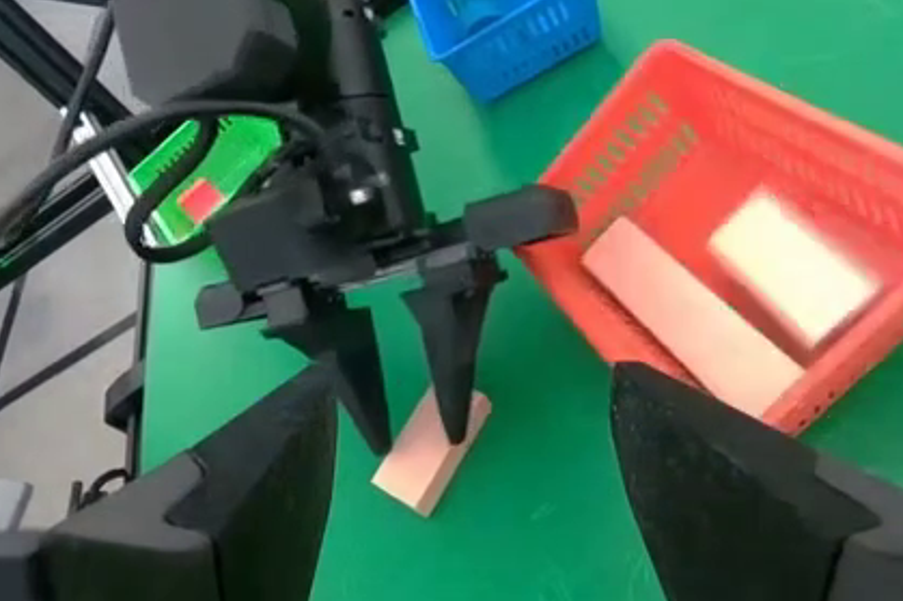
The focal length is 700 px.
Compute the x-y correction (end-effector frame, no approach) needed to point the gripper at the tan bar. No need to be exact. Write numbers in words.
Left by zero centimetres, down by fourteen centimetres
